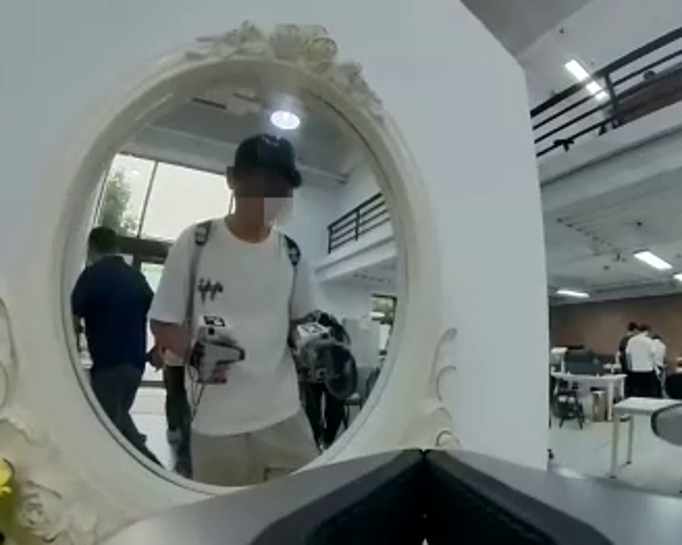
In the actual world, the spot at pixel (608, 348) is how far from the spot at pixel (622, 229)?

2.04 metres.

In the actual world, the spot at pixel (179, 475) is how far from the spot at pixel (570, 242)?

4.04 metres.

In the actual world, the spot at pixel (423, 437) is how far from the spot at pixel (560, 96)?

3.50 metres.

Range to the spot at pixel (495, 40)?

0.77 metres.

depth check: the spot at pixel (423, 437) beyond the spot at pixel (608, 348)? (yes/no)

No.

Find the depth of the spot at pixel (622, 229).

2.60 metres.

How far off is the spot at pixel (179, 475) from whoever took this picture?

0.33 metres.

